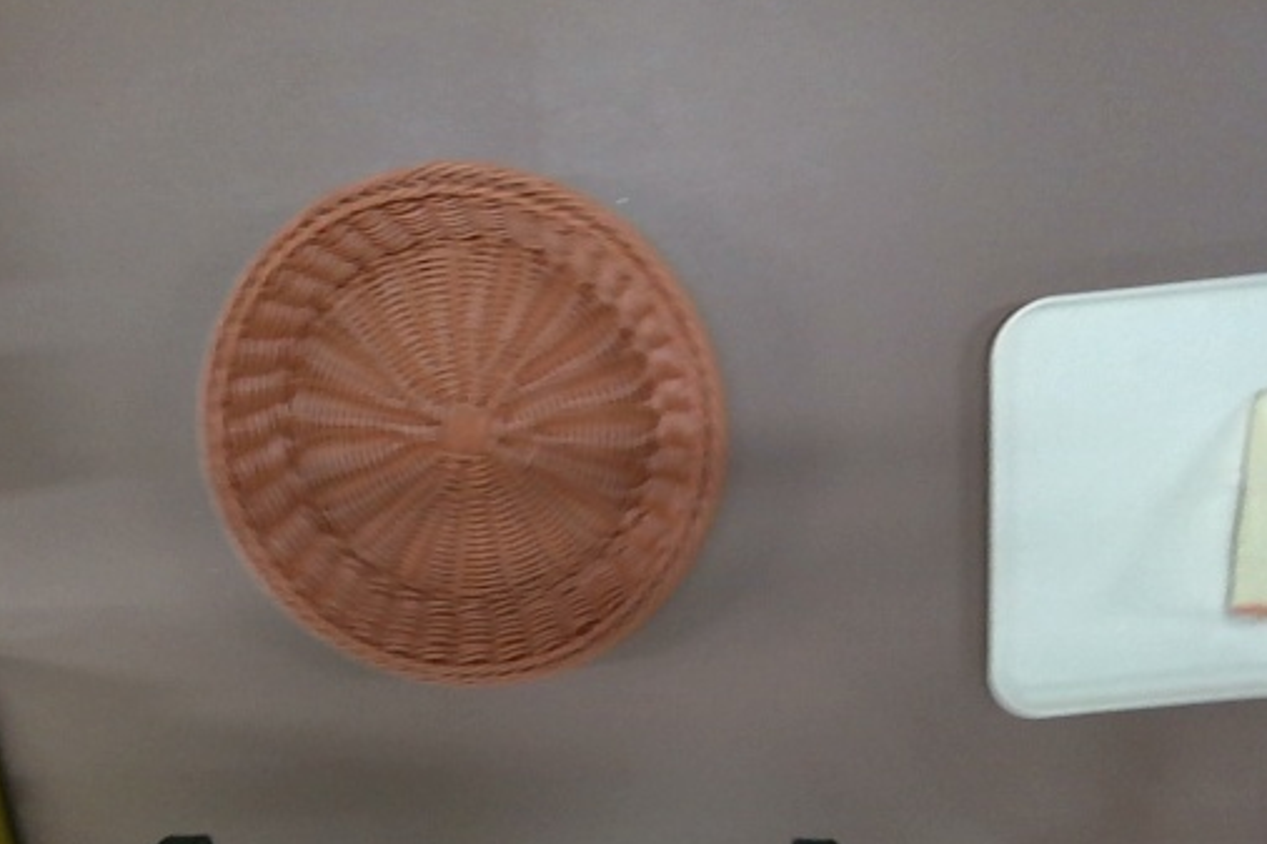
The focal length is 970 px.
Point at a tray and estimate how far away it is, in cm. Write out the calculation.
Location: (1100, 502)
Opposite edges: (1183, 284), (1183, 702)
Apparent size = 702 - 284 = 418 px
Physical size ≈ 26.6 cm
Depth = focal length * physical size / apparent size = 970 * 26.6 / 418 = 61.7 cm
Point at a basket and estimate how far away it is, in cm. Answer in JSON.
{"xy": [461, 422], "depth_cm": 58.1}
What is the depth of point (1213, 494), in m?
0.593
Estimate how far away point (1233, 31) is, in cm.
52.6
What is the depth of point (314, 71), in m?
0.541
